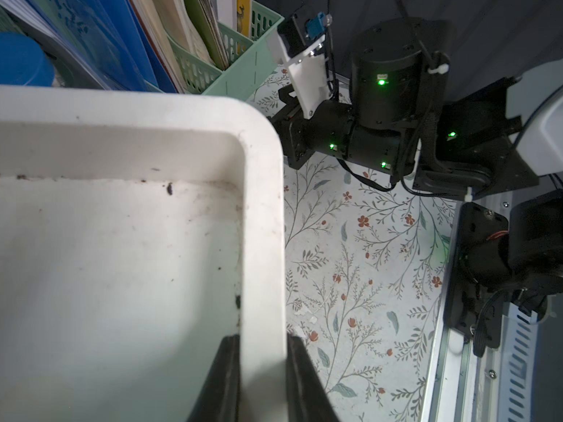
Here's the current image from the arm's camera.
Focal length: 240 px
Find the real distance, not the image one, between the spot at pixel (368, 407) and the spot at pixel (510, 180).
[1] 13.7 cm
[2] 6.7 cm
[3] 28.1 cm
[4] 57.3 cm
[3] 28.1 cm
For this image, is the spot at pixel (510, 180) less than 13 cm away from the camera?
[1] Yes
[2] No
[2] No
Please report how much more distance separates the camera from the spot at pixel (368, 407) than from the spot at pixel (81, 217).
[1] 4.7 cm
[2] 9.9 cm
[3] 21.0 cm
[3] 21.0 cm
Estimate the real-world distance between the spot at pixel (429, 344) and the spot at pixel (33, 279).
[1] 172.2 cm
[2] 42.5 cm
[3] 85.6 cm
[2] 42.5 cm
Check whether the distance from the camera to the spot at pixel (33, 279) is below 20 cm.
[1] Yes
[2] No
[1] Yes
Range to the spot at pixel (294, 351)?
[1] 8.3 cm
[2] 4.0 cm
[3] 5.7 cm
[1] 8.3 cm
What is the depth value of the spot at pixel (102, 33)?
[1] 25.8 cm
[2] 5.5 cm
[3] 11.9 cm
[1] 25.8 cm
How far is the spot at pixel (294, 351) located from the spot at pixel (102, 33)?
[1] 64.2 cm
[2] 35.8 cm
[2] 35.8 cm
